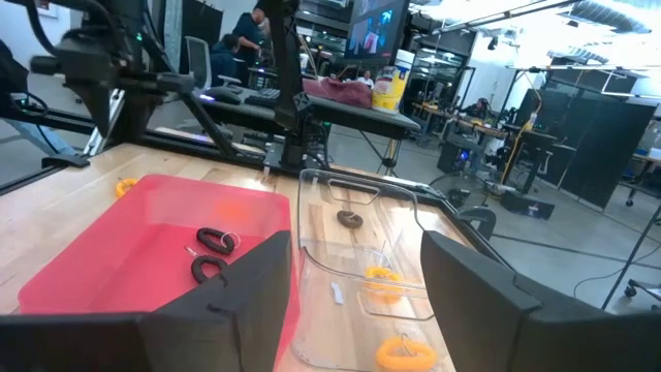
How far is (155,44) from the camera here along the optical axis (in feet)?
2.163

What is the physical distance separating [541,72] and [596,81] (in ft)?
2.132

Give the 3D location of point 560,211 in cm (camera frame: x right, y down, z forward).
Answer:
(307.4, 31.7, 444.0)

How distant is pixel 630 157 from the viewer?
4.022 metres

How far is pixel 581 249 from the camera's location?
3.362m

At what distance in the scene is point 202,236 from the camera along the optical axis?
0.431 meters

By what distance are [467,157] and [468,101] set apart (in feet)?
3.888

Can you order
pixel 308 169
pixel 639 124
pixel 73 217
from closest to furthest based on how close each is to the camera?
pixel 73 217 < pixel 308 169 < pixel 639 124

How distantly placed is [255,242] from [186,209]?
0.103 meters

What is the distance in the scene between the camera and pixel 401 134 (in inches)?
44.46

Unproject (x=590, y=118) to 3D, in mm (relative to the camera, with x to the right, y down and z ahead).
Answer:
(3396, -905, 4333)

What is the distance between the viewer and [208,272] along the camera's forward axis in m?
0.374

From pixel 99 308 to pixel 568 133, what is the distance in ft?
17.944

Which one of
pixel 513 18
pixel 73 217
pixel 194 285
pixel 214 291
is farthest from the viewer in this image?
pixel 513 18

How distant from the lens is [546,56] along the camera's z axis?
15.193 ft

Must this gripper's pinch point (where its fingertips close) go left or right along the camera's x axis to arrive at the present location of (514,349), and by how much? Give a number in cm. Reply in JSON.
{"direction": "right", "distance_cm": 2.4}

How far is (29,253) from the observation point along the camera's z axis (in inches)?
13.61

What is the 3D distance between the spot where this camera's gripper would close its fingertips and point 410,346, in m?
0.269

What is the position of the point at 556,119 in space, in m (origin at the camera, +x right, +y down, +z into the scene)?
(3.089, -0.933, 4.543)

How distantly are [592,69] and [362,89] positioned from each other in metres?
4.787

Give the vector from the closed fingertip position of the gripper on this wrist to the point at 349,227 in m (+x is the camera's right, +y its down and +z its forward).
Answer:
(0.023, 0.052, 0.476)

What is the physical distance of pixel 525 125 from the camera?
4326 millimetres

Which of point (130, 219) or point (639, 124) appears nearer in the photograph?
point (130, 219)

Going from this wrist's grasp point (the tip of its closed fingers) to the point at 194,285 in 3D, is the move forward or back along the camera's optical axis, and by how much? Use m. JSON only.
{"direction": "forward", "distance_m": 0.245}

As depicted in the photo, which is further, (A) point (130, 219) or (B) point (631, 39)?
(B) point (631, 39)

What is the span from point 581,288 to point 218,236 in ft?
10.217
